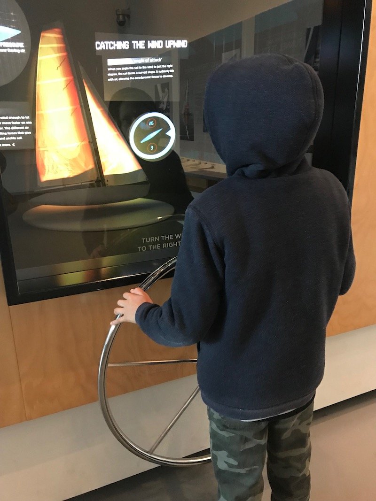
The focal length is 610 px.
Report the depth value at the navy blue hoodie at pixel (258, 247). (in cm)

120.3 centimeters

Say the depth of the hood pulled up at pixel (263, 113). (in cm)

112.3 centimeters

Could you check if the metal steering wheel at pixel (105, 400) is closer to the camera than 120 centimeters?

No

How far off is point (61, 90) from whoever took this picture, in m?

1.410 meters

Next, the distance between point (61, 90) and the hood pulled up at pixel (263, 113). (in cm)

52.9 centimeters

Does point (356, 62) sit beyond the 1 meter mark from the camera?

Yes

